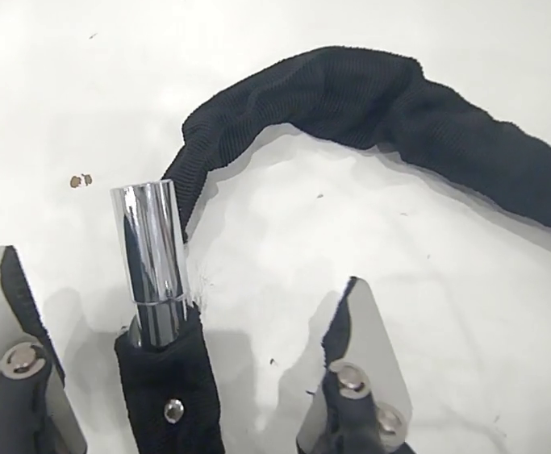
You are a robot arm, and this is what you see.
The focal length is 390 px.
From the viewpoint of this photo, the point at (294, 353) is 13.4 cm away.
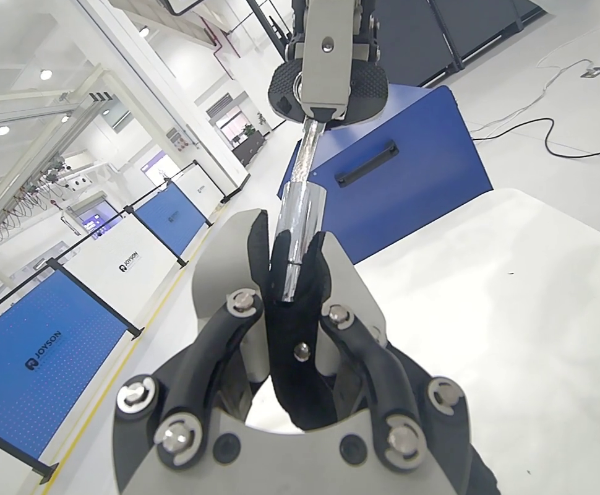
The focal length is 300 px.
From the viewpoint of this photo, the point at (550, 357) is 30.4 cm away.
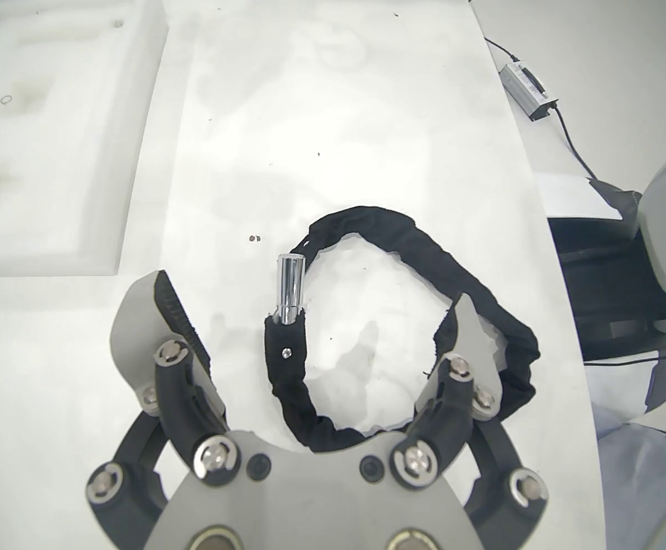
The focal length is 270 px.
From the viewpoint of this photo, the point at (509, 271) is 24.9 cm away.
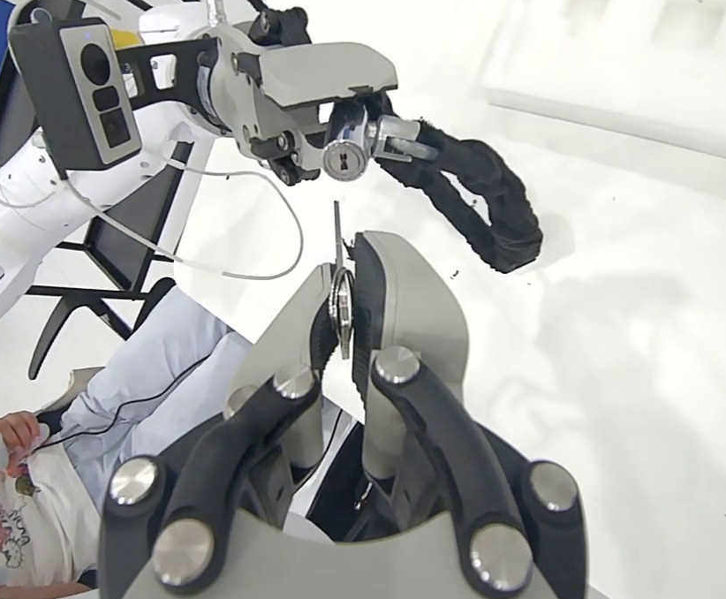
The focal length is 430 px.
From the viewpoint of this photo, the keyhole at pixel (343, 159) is 17.0 cm away.
